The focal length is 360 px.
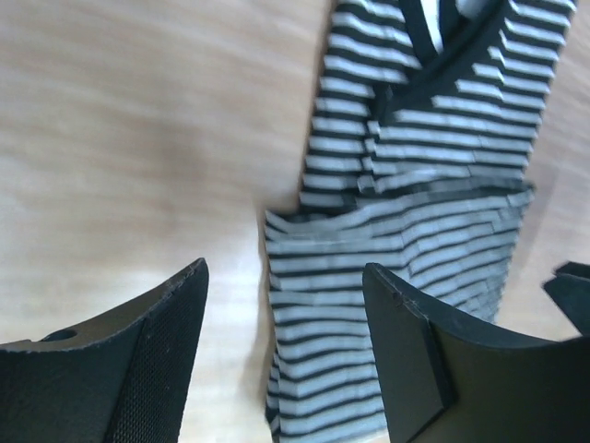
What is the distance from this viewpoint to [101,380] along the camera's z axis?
0.064 metres

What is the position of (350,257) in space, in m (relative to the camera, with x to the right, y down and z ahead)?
(0.029, 0.018, 0.190)

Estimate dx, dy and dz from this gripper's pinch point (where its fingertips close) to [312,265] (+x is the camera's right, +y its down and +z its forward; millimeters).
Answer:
(12, 3, 38)

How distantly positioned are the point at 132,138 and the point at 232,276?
80mm

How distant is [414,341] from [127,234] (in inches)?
4.97

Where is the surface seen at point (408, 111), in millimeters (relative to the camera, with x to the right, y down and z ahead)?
(60, -60, 192)

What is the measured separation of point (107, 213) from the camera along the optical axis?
0.152 metres

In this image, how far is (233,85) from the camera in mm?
160

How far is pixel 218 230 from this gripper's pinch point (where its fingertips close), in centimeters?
4.6

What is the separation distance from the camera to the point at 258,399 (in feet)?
0.708

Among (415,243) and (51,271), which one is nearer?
(51,271)

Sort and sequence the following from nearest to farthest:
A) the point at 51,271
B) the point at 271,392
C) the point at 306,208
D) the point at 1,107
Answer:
the point at 1,107, the point at 51,271, the point at 306,208, the point at 271,392

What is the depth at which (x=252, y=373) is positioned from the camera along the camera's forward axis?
0.208m

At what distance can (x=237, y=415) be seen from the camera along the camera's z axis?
21.2cm

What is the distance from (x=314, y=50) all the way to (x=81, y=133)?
108 millimetres

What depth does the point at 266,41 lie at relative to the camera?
160mm

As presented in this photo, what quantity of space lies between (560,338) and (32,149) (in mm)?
453

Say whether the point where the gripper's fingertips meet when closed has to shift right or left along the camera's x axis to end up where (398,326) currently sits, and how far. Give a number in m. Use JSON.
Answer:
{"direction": "right", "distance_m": 0.032}

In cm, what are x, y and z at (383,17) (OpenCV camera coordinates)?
(4.3, -10.1, 17.6)

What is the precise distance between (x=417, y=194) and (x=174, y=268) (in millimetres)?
135

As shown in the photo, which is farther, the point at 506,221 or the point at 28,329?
the point at 506,221

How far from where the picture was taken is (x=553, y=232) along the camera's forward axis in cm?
30.2

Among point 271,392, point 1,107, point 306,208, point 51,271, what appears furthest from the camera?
point 271,392

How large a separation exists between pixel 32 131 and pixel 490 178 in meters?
0.247

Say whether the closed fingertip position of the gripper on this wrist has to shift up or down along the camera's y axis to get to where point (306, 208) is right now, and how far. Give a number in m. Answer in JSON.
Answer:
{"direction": "up", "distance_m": 0.026}

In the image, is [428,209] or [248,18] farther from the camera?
[428,209]

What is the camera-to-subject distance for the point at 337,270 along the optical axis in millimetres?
190
